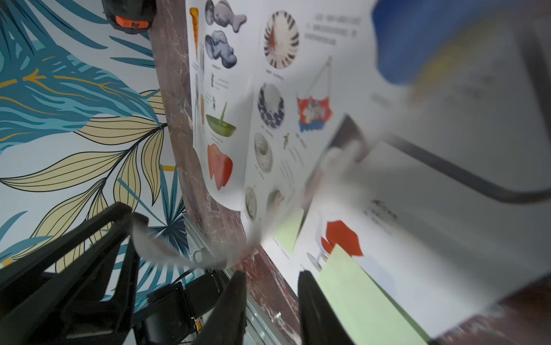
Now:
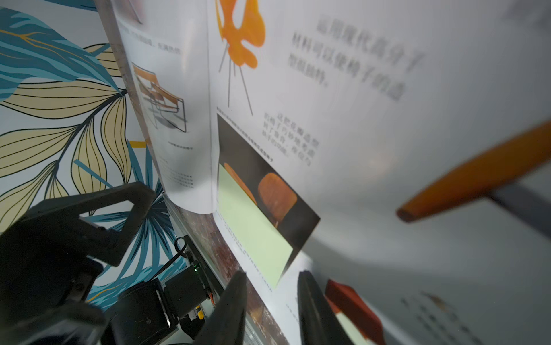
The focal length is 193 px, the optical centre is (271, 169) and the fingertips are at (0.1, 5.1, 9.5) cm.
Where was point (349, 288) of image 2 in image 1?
[338, 222]
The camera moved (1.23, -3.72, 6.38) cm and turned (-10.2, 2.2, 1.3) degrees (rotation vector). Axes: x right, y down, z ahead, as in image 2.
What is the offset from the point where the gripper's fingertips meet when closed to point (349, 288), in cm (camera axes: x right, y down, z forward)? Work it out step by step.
Match in image 1: (338, 222)
Lens distortion: small
Without the rotation = (338, 222) rotated by (10.2, -2.2, -1.3) degrees = (329, 185)
Shift in y = 185 - 288 = -103 px
Pixels from centre = 185 - 169 = 16 px
Depth = (focal length × move down - pixels from centre × move ahead) / shift = (193 × (-3.72) - 16 × 6.38) / (-103) = (-717.96 - 102.08) / (-103) = -820.04 / (-103) = 8.0 cm
Right of the camera ≈ 3.2 cm
Down from the camera ≈ 4.6 cm
Offset = (right, down, depth) - fingertips = (3.2, 4.6, 8.0) - (0.1, 5.1, 9.5) = (3.1, -0.5, -1.5) cm
Between the fingers? maybe
